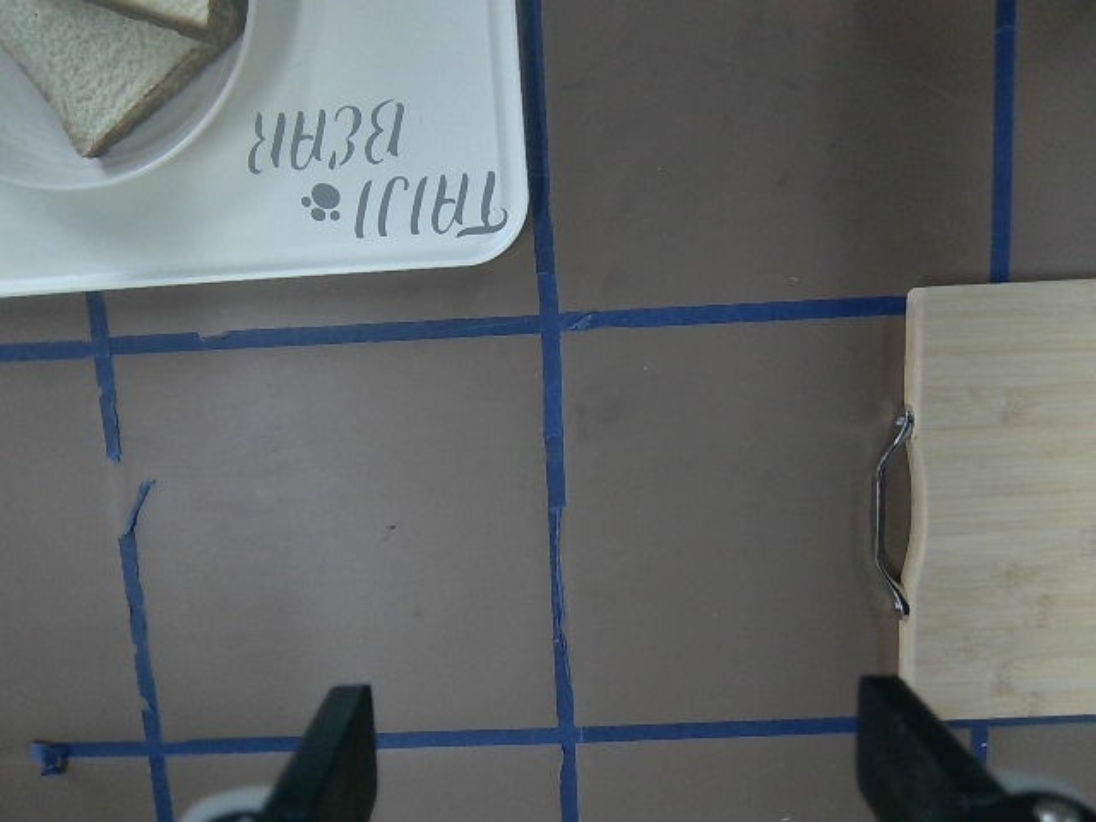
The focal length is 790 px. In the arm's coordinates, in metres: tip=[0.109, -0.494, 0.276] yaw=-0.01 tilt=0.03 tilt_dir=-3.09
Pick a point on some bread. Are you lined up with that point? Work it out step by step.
Bread: pixel (105, 67)
Where the gripper would land: (591, 468)
Gap right in the picture: about -0.244 m
Gap up in the picture: about 0.213 m
Picture right, in the arm's axes = (cos(yaw), sin(yaw)) = (cos(-0.01), sin(-0.01)) = (1.000, -0.010)
Picture up, in the arm's axes = (-sin(yaw), cos(yaw)) = (0.010, 1.000)
Move = gap right * picture right + gap up * picture up = -0.244 * (1.000, -0.010) + 0.213 * (0.010, 1.000) = (-0.242, 0.215) m
New position = tip + move = (0.109, -0.494) + (-0.242, 0.215) = (-0.133, -0.279) m
Distance to move = sqrt((-0.242)^2 + 0.215^2) = 0.324 m
Lined up (within 0.02 m)? 0.324 >= 0.02, so no
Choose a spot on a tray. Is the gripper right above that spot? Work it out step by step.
Tray: pixel (363, 149)
Where the gripper would land: (591, 468)
Gap right in the picture: about -0.117 m
Gap up in the picture: about 0.171 m
Picture right, in the arm's axes = (cos(yaw), sin(yaw)) = (cos(-0.01), sin(-0.01)) = (1.000, -0.010)
Picture up, in the arm's axes = (-sin(yaw), cos(yaw)) = (0.010, 1.000)
Move = gap right * picture right + gap up * picture up = -0.117 * (1.000, -0.010) + 0.171 * (0.010, 1.000) = (-0.115, 0.172) m
New position = tip + move = (0.109, -0.494) + (-0.115, 0.172) = (-0.006, -0.322) m
Distance to move = sqrt((-0.115)^2 + 0.172^2) = 0.207 m
Lined up (within 0.02 m)? 0.207 >= 0.02, so no
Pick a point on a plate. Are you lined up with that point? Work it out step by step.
Plate: pixel (40, 158)
Where the gripper would land: (591, 468)
Gap right in the picture: about -0.290 m
Gap up in the picture: about 0.171 m
Picture right, in the arm's axes = (cos(yaw), sin(yaw)) = (cos(-0.01), sin(-0.01)) = (1.000, -0.010)
Picture up, in the arm's axes = (-sin(yaw), cos(yaw)) = (0.010, 1.000)
Move = gap right * picture right + gap up * picture up = -0.290 * (1.000, -0.010) + 0.171 * (0.010, 1.000) = (-0.288, 0.174) m
New position = tip + move = (0.109, -0.494) + (-0.288, 0.174) = (-0.179, -0.320) m
Distance to move = sqrt((-0.288)^2 + 0.174^2) = 0.336 m
Lined up (within 0.02 m)? 0.336 >= 0.02, so no
